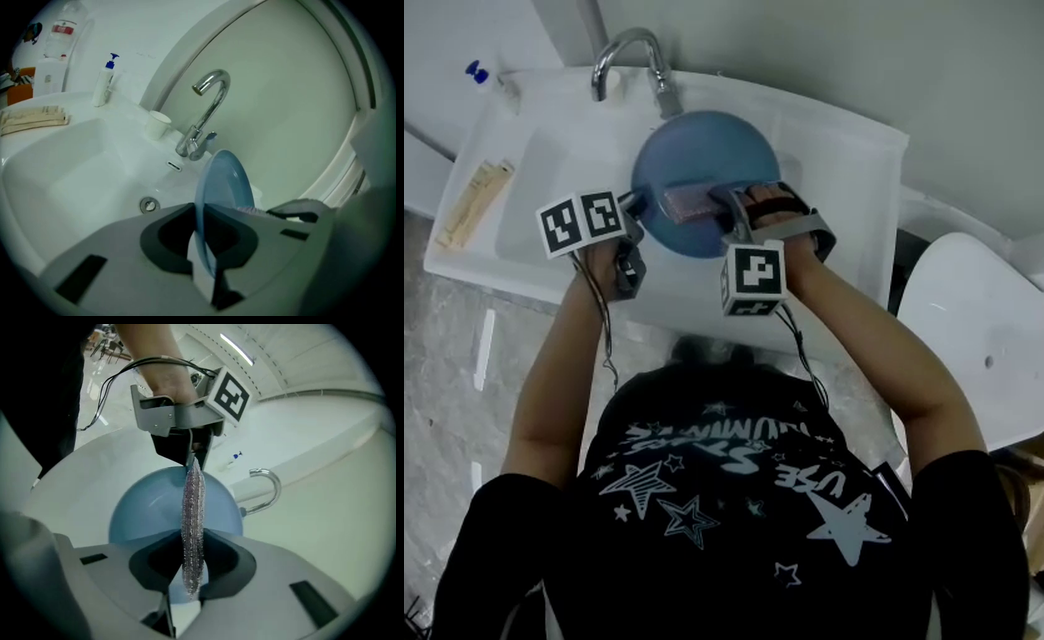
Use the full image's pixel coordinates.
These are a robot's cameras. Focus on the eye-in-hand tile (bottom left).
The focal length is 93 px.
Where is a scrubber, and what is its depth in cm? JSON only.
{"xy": [192, 528], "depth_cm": 8.5}
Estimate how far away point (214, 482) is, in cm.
20.6
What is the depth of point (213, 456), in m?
0.684
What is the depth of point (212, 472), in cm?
58.0
